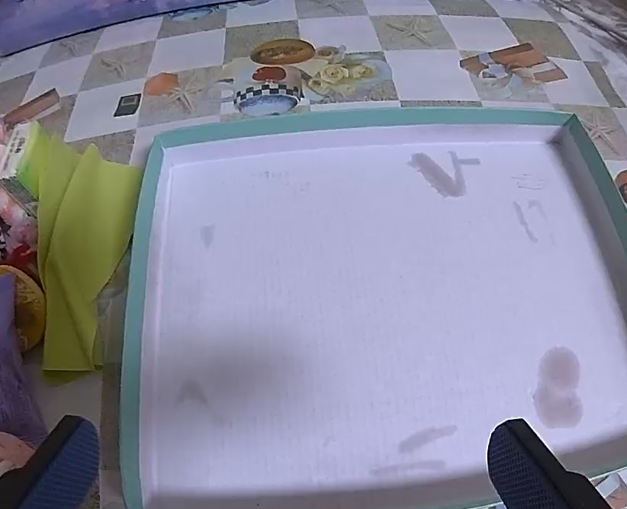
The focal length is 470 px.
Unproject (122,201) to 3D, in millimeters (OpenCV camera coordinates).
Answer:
(-129, -37, 298)

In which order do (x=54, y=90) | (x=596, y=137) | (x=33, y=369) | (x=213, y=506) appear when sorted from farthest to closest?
(x=54, y=90) → (x=596, y=137) → (x=33, y=369) → (x=213, y=506)

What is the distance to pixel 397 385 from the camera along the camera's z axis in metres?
0.231

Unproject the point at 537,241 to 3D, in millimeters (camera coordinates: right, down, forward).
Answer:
(141, -10, 272)

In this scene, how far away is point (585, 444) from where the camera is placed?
0.208 meters

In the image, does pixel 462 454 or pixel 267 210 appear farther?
pixel 267 210

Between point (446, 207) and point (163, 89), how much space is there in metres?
0.243

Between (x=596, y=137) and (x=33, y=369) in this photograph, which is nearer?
(x=33, y=369)

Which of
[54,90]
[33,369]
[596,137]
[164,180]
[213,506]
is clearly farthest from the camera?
[54,90]

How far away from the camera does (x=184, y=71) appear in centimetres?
36.8

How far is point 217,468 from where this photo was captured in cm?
21.2

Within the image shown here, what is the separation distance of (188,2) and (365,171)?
286 mm

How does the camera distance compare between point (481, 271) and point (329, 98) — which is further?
point (329, 98)

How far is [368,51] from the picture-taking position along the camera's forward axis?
37.1cm

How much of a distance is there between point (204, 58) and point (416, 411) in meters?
0.327

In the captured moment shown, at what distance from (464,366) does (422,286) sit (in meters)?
0.052

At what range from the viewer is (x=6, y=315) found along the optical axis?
0.713 ft

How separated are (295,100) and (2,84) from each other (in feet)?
1.058

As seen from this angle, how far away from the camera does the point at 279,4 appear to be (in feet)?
1.376

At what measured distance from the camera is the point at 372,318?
25.0 cm

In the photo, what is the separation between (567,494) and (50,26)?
560 millimetres

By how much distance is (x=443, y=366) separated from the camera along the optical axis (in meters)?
0.235

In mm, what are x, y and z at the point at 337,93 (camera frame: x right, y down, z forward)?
(19, -123, 344)
